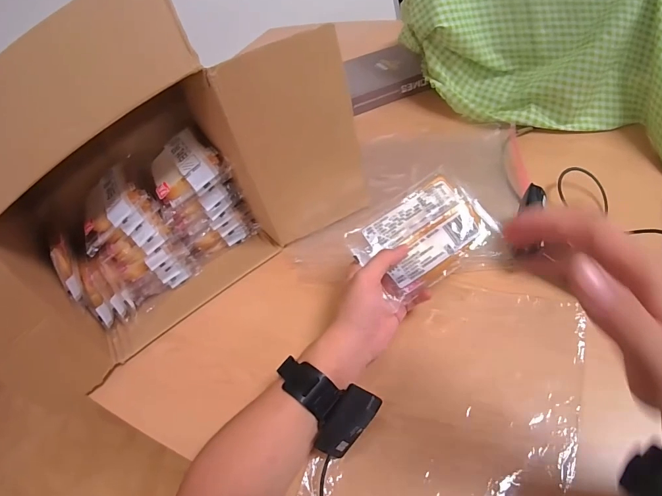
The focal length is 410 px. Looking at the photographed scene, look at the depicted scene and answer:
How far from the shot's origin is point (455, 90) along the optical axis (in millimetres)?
669

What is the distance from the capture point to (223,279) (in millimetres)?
540

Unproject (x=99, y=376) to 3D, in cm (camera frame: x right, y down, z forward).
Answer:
(-31.9, 16.6, 46.6)

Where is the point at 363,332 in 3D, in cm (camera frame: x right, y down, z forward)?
(3.0, 8.0, 37.9)

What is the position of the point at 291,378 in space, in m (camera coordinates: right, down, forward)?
(-0.038, 0.123, 0.367)

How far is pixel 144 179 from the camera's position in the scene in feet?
1.700

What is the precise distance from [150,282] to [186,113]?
0.246 meters

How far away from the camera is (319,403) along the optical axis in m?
0.357

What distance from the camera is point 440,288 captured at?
1.493 ft

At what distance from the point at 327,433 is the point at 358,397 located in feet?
0.144

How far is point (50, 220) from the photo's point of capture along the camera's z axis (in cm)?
48.1

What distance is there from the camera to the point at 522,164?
54.6 cm

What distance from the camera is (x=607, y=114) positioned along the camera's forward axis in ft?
1.842

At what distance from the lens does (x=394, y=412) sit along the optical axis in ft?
1.277
